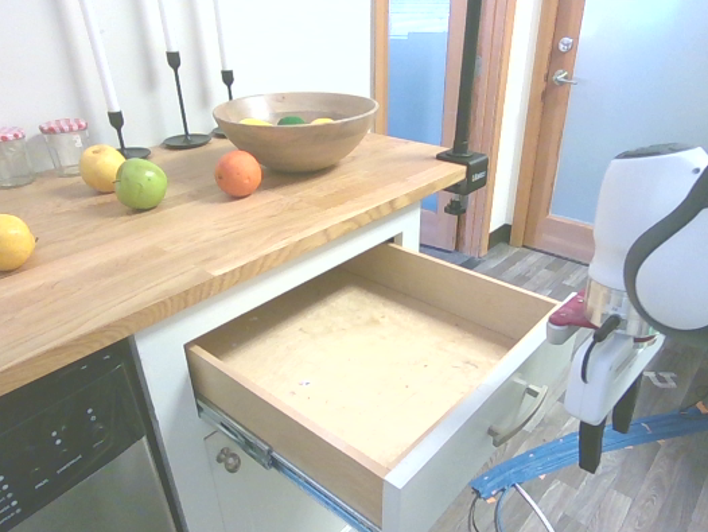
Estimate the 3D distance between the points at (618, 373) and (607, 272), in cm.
10.1
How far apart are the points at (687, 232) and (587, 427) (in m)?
0.265
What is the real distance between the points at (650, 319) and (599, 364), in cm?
9.7
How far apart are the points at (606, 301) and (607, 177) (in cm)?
11.9
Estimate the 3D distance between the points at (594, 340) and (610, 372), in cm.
3.3
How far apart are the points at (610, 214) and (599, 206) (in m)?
0.018
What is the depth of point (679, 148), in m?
0.453
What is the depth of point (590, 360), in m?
0.481
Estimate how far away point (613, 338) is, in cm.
51.3
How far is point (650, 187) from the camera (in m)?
0.459
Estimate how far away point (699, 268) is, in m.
0.362
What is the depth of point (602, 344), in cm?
49.6
